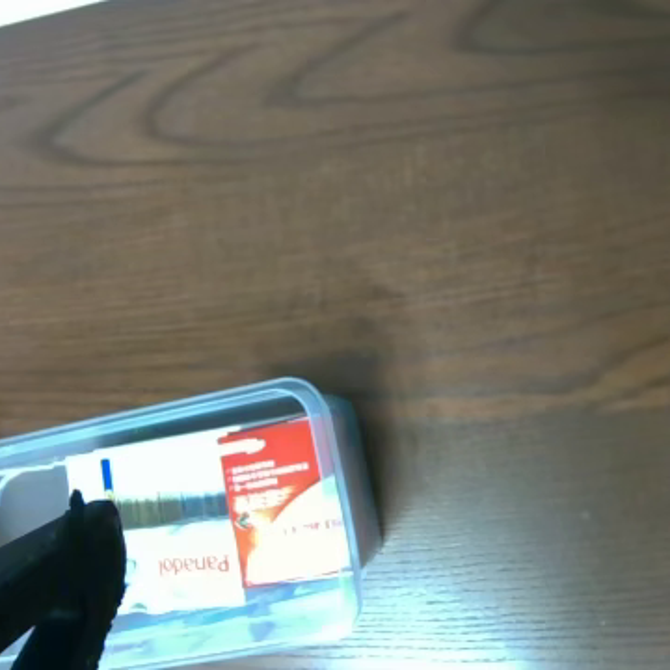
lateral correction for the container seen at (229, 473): left
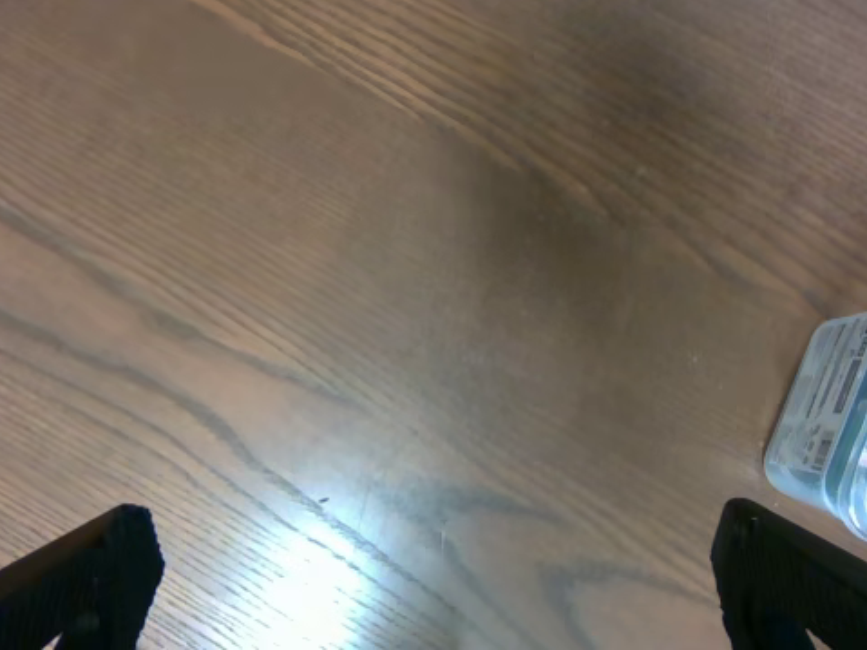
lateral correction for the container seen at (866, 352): right
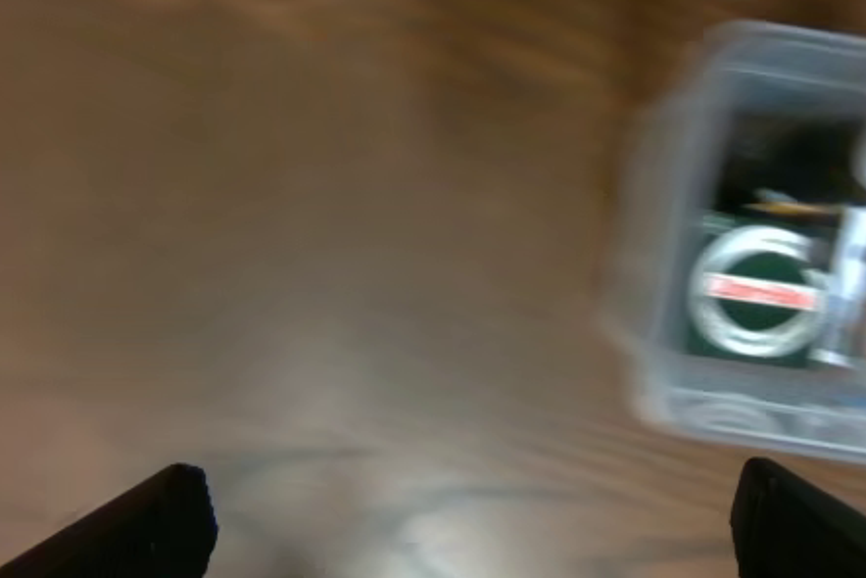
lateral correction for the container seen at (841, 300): right
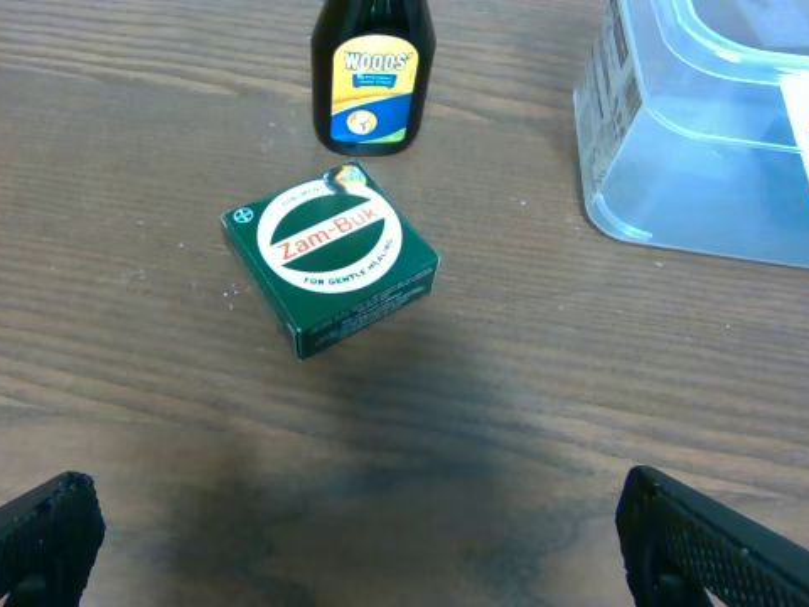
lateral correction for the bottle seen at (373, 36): right
